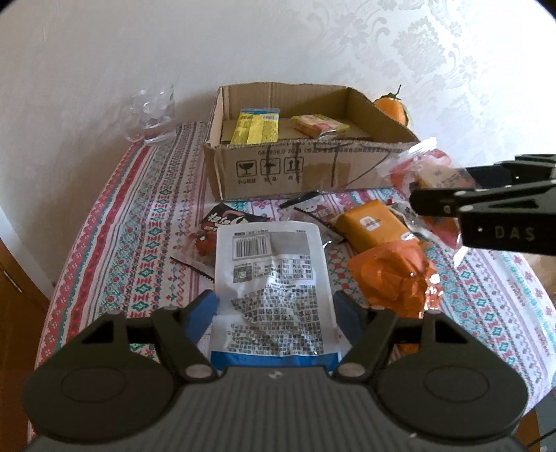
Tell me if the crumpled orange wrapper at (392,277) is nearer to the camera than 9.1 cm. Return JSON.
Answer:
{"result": false}
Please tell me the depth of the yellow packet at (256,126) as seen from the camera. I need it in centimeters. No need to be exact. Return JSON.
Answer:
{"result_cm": 36}
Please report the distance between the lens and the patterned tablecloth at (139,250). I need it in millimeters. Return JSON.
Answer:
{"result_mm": 236}
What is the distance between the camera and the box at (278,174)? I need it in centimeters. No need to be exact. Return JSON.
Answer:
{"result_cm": 27}
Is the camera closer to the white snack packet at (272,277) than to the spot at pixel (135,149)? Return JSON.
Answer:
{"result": true}
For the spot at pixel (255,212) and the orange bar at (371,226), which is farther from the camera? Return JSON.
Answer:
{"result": "spot at pixel (255,212)"}
